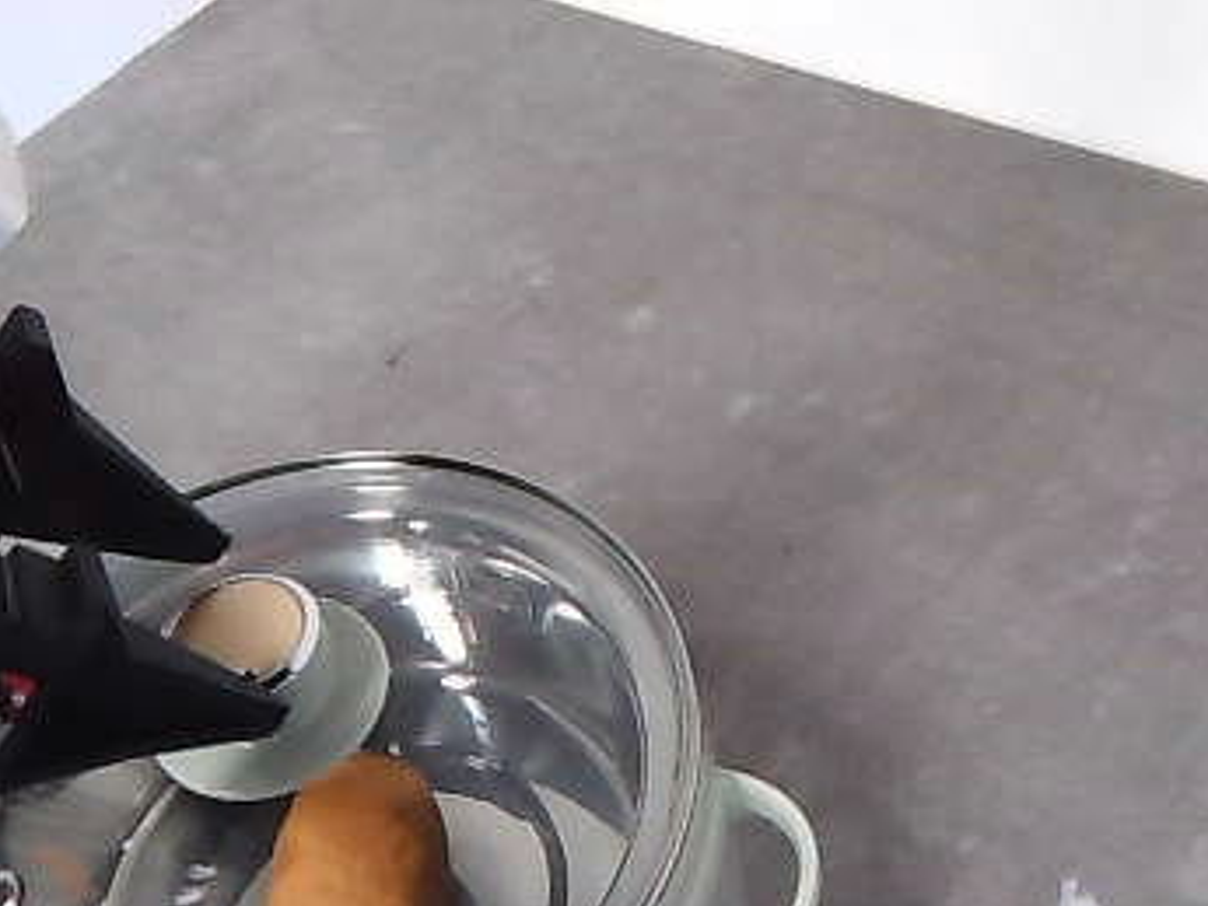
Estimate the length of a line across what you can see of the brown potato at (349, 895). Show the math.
Real span ≈ 5.4 cm
Edges: (271, 895), (449, 895)
Apparent span = 449 - 271 = 178 px
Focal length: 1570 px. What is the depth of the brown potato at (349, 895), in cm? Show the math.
Depth = focal length × real span / apparent span = 1570 × 5.4 / 178 = 47.6 cm
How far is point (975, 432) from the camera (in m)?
0.68
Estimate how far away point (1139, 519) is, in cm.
63.3
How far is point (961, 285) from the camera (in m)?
0.73
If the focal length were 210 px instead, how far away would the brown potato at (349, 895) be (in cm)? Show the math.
Depth = focal length × real span / apparent span = 210 × 5.4 / 178 = 6.4 cm
